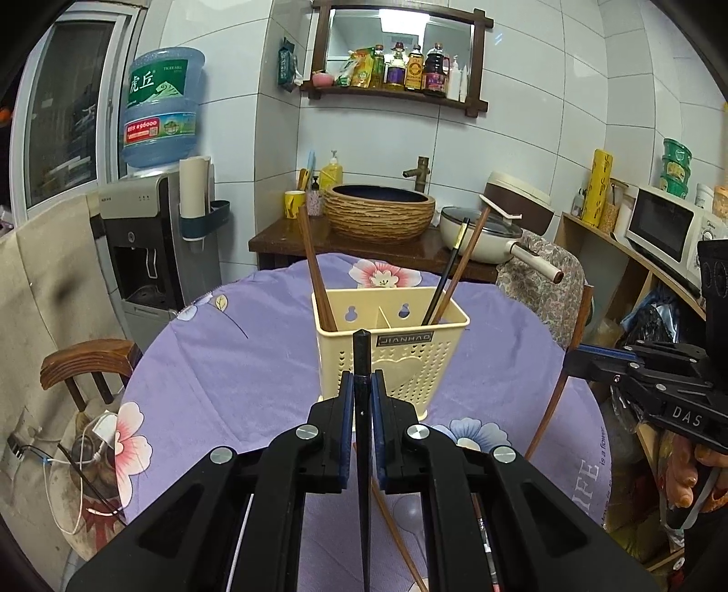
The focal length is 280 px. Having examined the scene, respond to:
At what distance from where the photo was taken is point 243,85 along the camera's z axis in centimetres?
61.0

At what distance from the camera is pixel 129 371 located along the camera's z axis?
32.8 centimetres

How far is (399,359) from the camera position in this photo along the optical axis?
0.26 metres

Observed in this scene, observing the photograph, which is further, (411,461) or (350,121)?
(350,121)

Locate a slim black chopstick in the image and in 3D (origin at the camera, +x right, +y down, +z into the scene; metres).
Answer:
[363,360], at (0.000, 0.023, 0.118)

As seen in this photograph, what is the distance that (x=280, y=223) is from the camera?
39.06 inches

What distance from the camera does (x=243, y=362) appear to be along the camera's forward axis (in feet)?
1.25

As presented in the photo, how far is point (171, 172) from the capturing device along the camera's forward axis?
0.57 metres

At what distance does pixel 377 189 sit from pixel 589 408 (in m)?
1.02

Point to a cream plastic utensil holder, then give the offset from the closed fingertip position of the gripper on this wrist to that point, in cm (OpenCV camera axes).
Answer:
[395, 360], offset (2.9, 1.5, 12.5)

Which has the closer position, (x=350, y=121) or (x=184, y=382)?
(x=184, y=382)

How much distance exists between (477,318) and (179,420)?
0.54m

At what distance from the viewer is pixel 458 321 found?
26.7 cm

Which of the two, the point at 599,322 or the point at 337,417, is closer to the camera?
the point at 337,417

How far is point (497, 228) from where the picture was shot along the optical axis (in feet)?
2.44

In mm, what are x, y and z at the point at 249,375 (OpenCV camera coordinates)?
(-161, 98, 362)

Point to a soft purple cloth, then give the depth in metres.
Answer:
(219, 355), 0.384 metres

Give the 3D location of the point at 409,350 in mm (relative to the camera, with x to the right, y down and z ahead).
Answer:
(42, 41, 252)

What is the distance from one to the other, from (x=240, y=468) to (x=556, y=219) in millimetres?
1508

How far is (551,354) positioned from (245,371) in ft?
1.73
